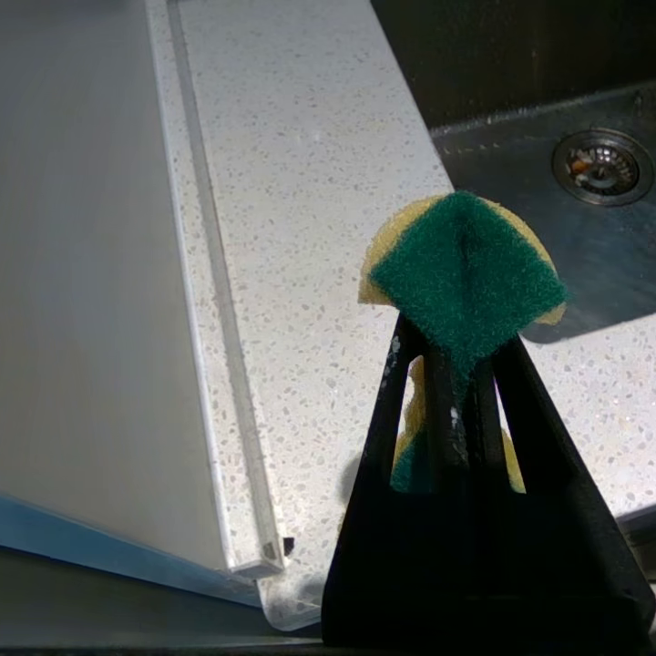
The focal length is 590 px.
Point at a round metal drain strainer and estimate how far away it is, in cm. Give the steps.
Pixel: (604, 171)
Edge pixels: (553, 167), (652, 167)
Apparent size = 652 - 553 = 99 px
Actual size ≈ 11.8 cm
Distance from the camera = focal length × actual size / apparent size = 590 × 11.8 / 99 = 70.3 cm
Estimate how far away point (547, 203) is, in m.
0.68
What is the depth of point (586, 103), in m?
0.74
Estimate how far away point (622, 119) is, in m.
0.73
